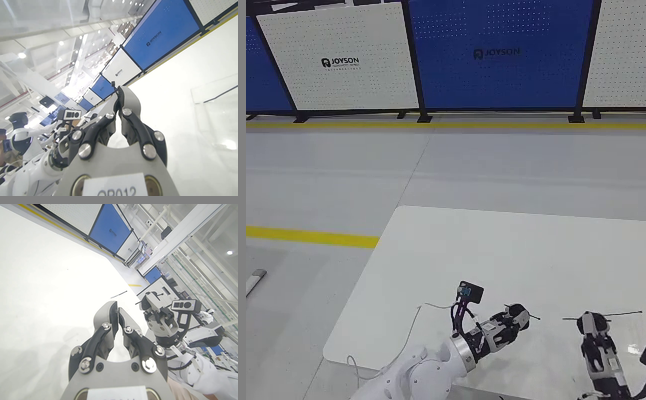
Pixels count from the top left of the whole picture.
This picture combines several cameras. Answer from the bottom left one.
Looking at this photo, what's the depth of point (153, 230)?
Estimated at 347.7 centimetres.
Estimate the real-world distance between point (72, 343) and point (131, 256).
Straight line: 399.0 centimetres.
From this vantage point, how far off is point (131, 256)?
The depth is 343.8 centimetres.
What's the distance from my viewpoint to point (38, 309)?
It's roughly 15.9 centimetres from the lens.
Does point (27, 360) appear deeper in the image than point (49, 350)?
No.
